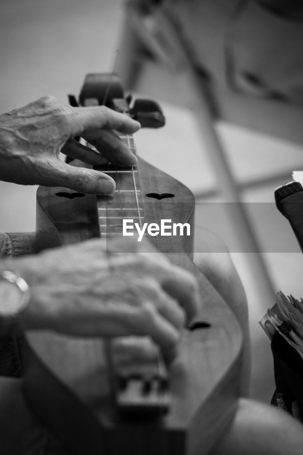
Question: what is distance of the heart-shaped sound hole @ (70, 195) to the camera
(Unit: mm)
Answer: Close to 772 millimeters.

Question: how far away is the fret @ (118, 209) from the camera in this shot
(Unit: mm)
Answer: Roughly 722 millimeters.

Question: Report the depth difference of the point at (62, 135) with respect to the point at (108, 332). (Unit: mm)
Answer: 228 millimeters behind.

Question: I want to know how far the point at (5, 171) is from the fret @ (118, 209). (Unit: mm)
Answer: 114 millimeters or so.

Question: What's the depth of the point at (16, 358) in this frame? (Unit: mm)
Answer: Looks like 734 millimeters.

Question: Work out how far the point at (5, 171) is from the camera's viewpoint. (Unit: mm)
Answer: Close to 758 millimeters.

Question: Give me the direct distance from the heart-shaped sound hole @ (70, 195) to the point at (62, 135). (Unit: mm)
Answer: Straight line: 55 millimeters.

